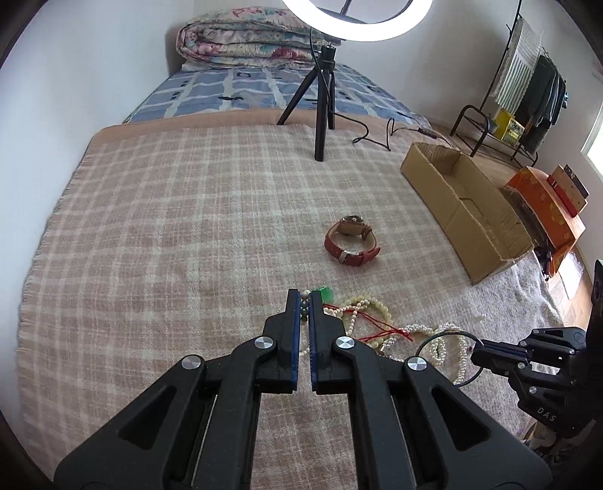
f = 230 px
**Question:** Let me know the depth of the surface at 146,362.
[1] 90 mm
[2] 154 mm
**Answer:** [2]

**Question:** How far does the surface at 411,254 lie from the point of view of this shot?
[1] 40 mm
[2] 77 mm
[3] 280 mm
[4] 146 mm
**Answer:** [3]

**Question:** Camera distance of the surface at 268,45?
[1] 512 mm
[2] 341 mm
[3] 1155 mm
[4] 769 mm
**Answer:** [4]

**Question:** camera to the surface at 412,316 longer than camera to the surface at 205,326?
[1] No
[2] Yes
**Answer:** [2]

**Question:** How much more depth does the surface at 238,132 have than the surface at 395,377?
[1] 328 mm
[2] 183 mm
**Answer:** [1]

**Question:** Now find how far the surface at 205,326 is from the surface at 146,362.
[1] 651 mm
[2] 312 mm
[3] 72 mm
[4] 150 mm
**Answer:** [3]

